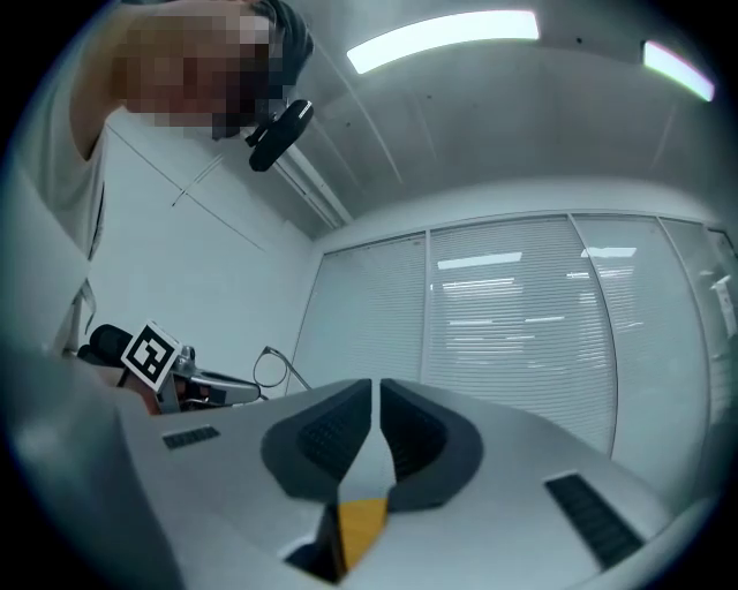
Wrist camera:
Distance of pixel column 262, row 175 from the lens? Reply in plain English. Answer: Roughly 56in.
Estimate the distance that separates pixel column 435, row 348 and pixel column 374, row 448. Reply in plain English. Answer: Somewhere around 26in.
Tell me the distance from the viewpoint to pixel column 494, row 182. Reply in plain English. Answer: Somewhere near 45in.
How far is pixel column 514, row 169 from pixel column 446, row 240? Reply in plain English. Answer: I'd say 40in.
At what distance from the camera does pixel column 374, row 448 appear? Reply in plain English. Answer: Roughly 31in.
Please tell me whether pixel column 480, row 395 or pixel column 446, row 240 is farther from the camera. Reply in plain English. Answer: Pixel column 446, row 240 sits farther back.
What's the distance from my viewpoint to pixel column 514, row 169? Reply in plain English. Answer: Roughly 43in from the viewpoint.
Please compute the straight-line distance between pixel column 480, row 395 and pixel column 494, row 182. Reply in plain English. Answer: ~62in
